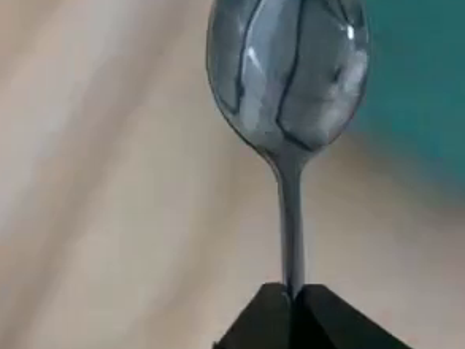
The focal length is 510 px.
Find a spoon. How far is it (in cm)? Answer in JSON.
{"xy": [286, 38], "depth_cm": 10.4}
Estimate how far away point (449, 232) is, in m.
0.221
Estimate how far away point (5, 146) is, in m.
0.163
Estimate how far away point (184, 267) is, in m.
0.174
